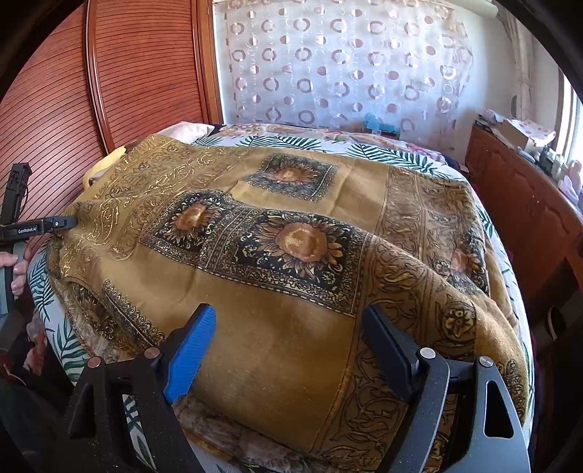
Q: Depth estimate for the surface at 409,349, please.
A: 0.072 m.
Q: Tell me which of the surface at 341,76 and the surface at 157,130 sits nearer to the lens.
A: The surface at 157,130.
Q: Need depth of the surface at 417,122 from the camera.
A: 1.423 m.
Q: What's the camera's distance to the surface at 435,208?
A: 0.201 m.
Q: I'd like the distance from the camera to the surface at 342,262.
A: 0.135 m.
